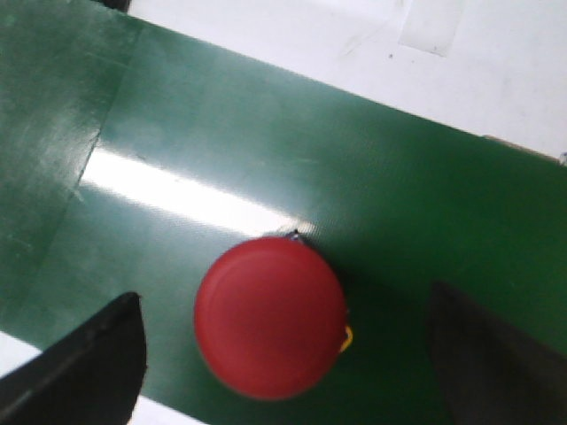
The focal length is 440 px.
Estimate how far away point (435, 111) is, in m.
0.260
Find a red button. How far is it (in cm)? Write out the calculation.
Location: (270, 307)
Edges: (270, 237), (270, 398)
Apparent size = 398 - 237 = 161 px
True size ≈ 4.4 cm
Distance from the camera = focal length × true size / apparent size = 440 × 4.4 / 161 = 12.0 cm
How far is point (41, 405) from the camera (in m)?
0.069
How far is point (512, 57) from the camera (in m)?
0.262
